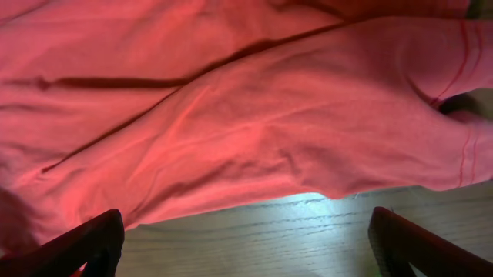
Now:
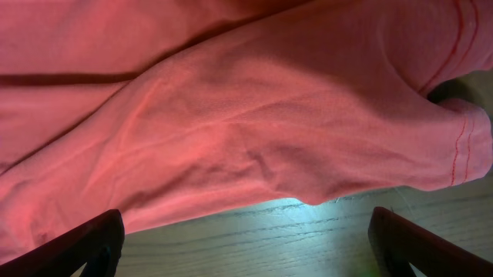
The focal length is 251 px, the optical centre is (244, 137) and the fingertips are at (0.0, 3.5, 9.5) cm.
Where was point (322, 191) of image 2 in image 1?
[343, 188]
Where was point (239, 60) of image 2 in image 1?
[279, 72]
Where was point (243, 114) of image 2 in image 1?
[278, 118]
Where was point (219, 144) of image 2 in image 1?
[254, 143]
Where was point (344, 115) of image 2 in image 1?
[366, 122]
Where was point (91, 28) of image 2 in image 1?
[150, 41]
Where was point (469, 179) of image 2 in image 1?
[475, 182]
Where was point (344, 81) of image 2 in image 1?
[367, 93]
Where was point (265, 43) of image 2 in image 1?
[302, 59]
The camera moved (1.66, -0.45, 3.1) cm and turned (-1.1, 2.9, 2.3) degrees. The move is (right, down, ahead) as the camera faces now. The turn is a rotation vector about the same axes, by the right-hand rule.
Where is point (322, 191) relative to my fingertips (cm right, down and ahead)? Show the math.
Same point in image 1: (343, 188)
Lens distortion: small
With the camera's turn undone = (343, 188) rotated by (1.1, -2.9, -2.3) degrees = (330, 178)
Shift in y = 178 - 191 = -13 px
Pixels from centre = 178 - 137 = 41 px
Depth = (focal length · move down - pixels from centre · move ahead) / shift = (251 · (-0.45) - 41 · 3.1) / (-13) = (-112.95 - 127.1) / (-13) = -240.05 / (-13) = 18.5 cm
Right of the camera = (x - centre x) · depth / focal length = (322 - 244) · 18.5 / 251 = 5.7 cm
Down from the camera = (y - centre y) · depth / focal length = (191 - 137) · 18.5 / 251 = 4.0 cm
From the fingertips = (right, down, depth) - fingertips = (5.7, 4.0, 18.5) - (0.0, 3.5, 9.5) = (5.7, 0.5, 9.0) cm
If I closed now, would that point be between the fingertips? no
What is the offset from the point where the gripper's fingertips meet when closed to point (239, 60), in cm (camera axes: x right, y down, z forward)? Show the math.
Same point in image 1: (279, 72)
Lens distortion: small
With the camera's turn undone = (279, 72) rotated by (1.1, -2.9, -2.3) degrees = (264, 66)
Shift in x = 264 - 239 = 25 px
Pixels from centre = 264 - 244 = 20 px
Depth = (focal length · move right - pixels from centre · move ahead) / shift = (251 · 1.66 - 20 · 3.1) / 25 = (416.66 - 62) / 25 = 354.66 / 25 = 14.2 cm
Right of the camera = (x - centre x) · depth / focal length = (239 - 244) · 14.2 / 251 = -0.3 cm
Down from the camera = (y - centre y) · depth / focal length = (60 - 137) · 14.2 / 251 = -4.4 cm
From the fingertips = (right, down, depth) - fingertips = (-0.3, -4.4, 14.2) - (0.0, 3.5, 9.5) = (-0.3, -7.9, 4.7) cm
If I closed now, would that point be between the fingertips? no
